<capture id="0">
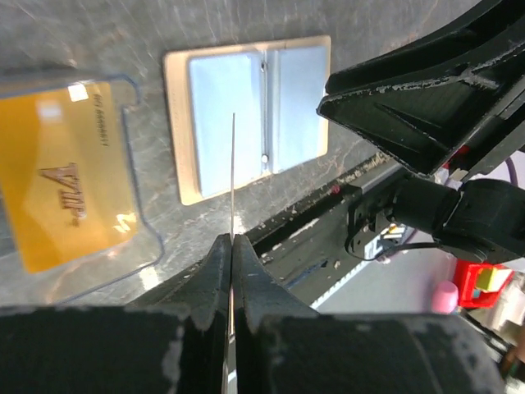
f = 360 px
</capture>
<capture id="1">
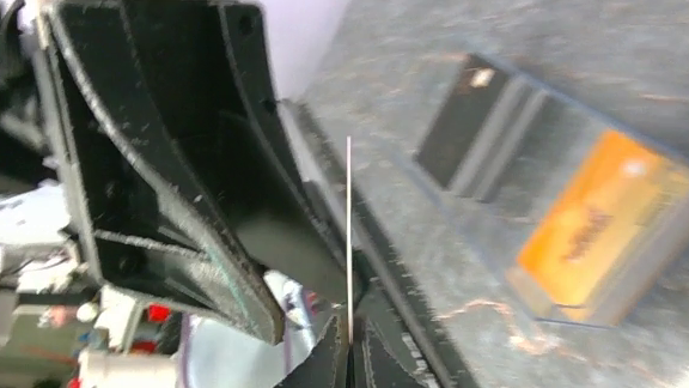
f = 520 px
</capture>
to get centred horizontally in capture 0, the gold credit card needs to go right.
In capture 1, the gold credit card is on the right.
